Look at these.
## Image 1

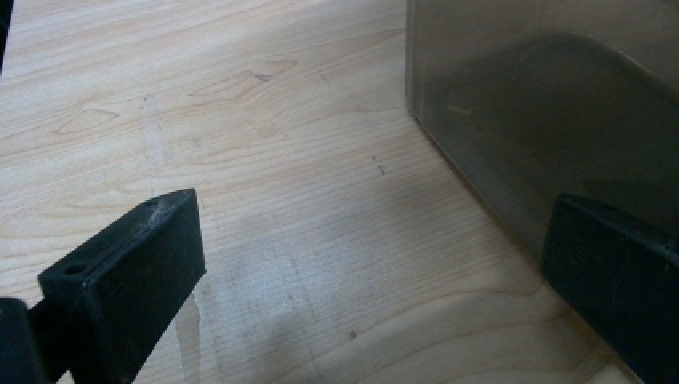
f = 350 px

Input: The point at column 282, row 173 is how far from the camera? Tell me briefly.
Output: I'd say 159 mm.
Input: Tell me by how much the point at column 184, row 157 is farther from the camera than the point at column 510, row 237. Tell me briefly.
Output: The point at column 184, row 157 is 30 mm farther back.
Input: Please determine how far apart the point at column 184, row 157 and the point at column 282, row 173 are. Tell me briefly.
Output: 50 mm
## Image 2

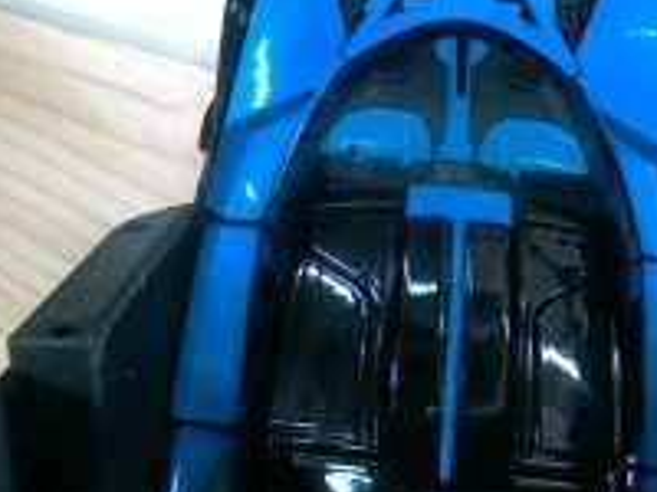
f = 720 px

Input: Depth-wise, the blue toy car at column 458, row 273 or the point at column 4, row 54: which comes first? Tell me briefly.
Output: Closer: the blue toy car at column 458, row 273
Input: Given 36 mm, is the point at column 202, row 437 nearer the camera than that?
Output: nope
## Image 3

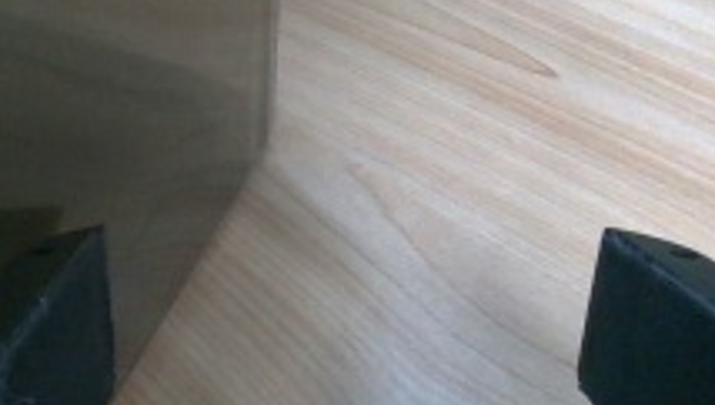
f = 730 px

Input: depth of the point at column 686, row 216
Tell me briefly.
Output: Its depth is about 175 mm.
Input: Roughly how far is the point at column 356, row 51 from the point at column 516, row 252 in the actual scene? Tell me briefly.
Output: Straight line: 74 mm.
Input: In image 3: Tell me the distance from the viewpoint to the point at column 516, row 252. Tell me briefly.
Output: That's 168 mm.
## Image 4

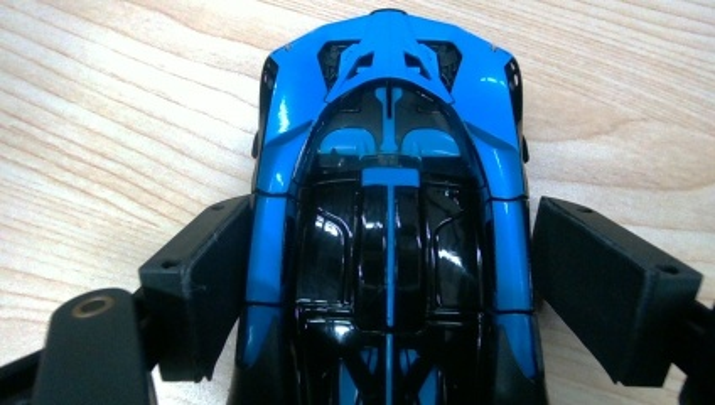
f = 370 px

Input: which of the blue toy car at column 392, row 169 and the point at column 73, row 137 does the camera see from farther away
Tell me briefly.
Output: It would be the point at column 73, row 137.
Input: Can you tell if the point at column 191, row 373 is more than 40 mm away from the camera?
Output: yep
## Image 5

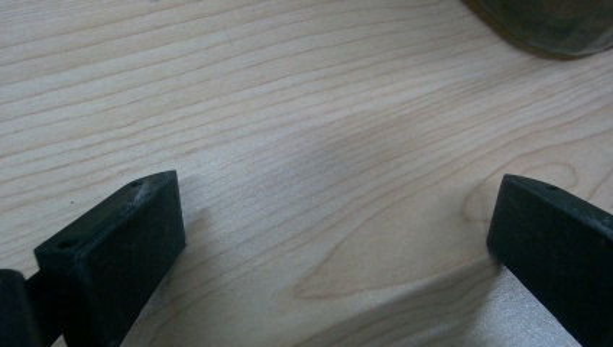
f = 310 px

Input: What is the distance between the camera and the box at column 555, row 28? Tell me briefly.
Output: Somewhere near 128 mm.
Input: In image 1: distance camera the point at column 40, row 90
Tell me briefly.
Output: Its depth is about 199 mm.
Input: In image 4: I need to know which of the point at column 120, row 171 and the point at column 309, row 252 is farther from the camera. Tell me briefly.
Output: The point at column 120, row 171, it's more distant.
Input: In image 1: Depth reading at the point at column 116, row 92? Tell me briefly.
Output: 195 mm, roughly.
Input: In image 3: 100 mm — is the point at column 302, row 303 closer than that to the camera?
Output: nope
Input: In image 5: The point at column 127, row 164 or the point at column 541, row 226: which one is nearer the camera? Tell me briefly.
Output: The nearer one is the point at column 541, row 226.
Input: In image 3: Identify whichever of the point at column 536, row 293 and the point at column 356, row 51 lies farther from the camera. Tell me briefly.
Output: The point at column 356, row 51 is further.
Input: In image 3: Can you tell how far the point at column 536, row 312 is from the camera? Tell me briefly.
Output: 159 mm, roughly.
